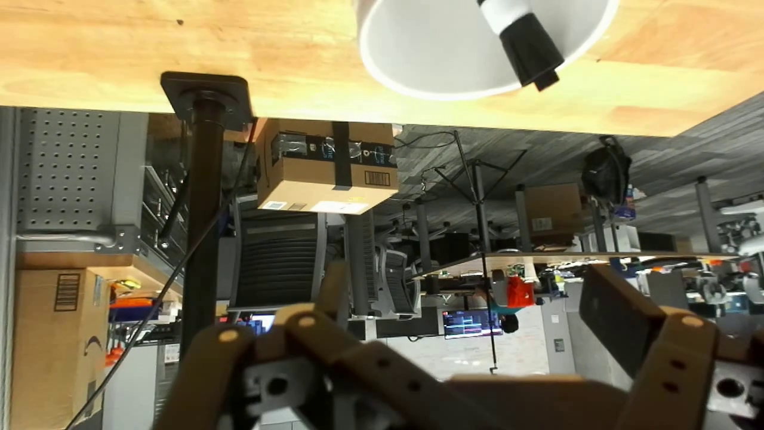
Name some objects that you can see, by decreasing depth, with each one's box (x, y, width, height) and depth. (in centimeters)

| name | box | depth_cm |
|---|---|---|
| computer monitor | [442, 309, 61, 30] | 439.4 |
| cardboard box | [525, 183, 59, 54] | 334.1 |
| black tripod | [433, 131, 94, 243] | 282.6 |
| black backpack | [581, 136, 50, 72] | 279.0 |
| black mesh chair | [229, 200, 98, 111] | 189.1 |
| cardboard box | [255, 119, 143, 95] | 101.9 |
| cardboard box | [10, 270, 99, 160] | 82.9 |
| white bowl | [356, 0, 262, 100] | 19.9 |

